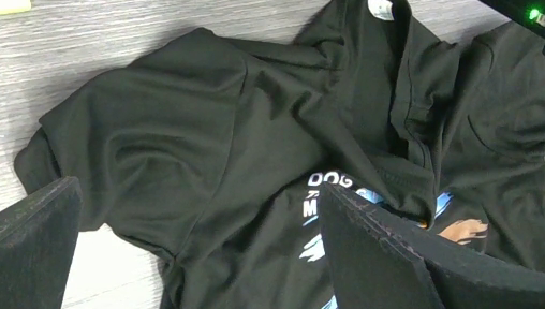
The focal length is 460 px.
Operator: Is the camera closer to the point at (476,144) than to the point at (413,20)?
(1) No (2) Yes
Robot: (1)
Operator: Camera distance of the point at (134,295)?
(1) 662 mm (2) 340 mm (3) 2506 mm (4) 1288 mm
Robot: (2)
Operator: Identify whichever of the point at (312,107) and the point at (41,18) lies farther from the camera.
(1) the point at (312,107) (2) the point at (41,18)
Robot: (1)
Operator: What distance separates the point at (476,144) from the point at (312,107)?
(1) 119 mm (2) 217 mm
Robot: (2)
